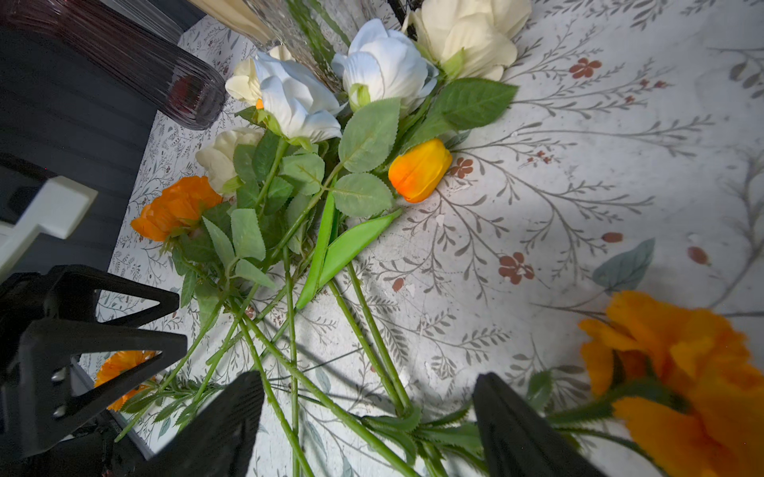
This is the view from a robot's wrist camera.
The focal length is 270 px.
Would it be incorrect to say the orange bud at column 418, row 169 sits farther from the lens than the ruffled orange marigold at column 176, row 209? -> yes
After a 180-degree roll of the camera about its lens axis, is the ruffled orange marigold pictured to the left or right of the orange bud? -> right
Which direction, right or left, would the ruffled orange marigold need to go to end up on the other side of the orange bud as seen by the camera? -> right
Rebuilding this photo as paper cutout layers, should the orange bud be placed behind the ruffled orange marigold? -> no
